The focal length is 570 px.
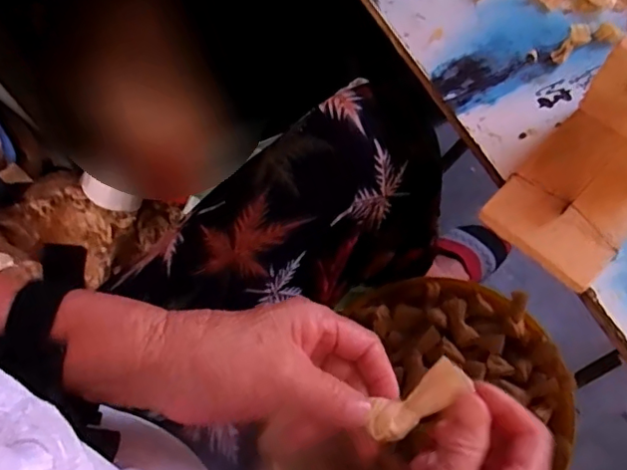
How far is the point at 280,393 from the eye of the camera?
0.931 feet

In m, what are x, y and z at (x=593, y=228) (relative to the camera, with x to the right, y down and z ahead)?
(0.161, -0.004, 0.320)

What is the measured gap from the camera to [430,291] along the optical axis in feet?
1.89

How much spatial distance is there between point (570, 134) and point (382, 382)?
192 mm

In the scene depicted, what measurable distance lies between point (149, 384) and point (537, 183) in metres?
0.24

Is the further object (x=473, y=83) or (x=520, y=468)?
(x=473, y=83)

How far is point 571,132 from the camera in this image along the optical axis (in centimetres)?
34.8

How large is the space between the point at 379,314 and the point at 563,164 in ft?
0.89

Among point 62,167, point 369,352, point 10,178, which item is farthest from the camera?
point 62,167

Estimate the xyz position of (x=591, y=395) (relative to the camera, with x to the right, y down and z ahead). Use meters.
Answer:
(0.372, 0.216, 0.746)

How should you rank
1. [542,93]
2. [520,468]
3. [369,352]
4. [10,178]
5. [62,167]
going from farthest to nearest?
[62,167]
[10,178]
[542,93]
[369,352]
[520,468]

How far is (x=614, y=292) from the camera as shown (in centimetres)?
31.7

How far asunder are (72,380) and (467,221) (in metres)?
0.67

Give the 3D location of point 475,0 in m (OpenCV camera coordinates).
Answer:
(0.116, -0.168, 0.402)

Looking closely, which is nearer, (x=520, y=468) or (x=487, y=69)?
(x=520, y=468)

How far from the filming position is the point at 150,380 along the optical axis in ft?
0.94

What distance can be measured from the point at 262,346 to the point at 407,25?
249 millimetres

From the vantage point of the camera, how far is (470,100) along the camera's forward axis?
37.2 centimetres

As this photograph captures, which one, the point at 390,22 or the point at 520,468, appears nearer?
the point at 520,468

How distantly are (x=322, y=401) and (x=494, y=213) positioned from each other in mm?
146

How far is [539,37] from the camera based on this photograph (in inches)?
15.20

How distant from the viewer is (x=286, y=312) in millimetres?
309

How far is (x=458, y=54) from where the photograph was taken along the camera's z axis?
38.5 centimetres
